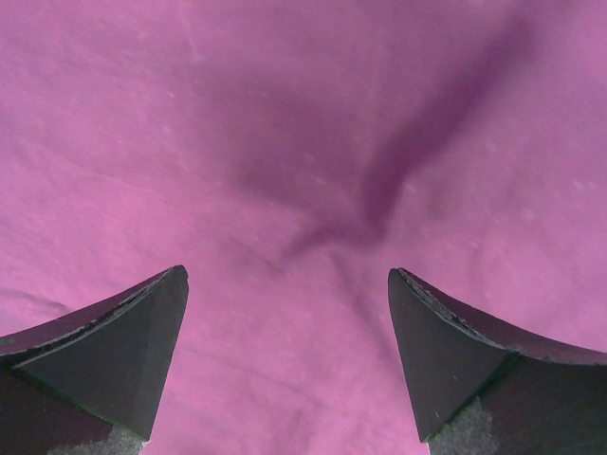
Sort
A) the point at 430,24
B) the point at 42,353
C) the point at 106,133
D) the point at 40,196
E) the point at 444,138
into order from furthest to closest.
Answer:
the point at 40,196 > the point at 106,133 > the point at 444,138 > the point at 430,24 > the point at 42,353

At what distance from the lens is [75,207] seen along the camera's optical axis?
19.7cm

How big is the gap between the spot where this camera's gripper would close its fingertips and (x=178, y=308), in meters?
0.044

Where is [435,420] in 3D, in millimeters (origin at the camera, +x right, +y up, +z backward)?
(36, -50, -99)

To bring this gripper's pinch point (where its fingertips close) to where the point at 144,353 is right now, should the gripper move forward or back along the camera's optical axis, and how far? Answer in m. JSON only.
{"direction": "back", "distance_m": 0.040}

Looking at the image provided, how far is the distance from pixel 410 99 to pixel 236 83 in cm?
6.8

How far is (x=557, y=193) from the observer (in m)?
0.153

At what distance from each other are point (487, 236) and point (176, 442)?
0.326 m

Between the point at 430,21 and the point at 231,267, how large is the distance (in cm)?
14.6

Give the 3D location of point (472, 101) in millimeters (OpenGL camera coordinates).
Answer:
(64, 48, -138)

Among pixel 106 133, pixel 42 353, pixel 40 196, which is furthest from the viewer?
pixel 40 196

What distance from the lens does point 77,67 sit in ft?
0.503

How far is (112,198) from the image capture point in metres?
0.190

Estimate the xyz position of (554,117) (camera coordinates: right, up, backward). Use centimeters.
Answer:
(9.3, 4.2, -13.6)

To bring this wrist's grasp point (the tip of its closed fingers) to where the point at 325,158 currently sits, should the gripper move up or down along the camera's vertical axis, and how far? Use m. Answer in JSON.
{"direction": "up", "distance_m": 0.048}

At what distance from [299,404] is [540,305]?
0.571 feet

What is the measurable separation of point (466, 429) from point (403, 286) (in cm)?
5.5

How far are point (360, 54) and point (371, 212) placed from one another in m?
0.067

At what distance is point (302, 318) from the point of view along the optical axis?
0.219 meters

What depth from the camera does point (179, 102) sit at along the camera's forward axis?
0.510ft

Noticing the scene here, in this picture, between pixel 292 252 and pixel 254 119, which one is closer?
pixel 254 119

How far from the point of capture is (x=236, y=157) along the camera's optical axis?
0.544 ft

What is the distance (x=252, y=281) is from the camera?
208 millimetres

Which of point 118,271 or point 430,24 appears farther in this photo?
point 118,271

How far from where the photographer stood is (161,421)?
0.322 m

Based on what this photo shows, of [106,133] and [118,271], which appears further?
[118,271]

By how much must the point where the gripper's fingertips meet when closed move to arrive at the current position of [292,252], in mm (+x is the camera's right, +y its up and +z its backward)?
(0, 6, -42)
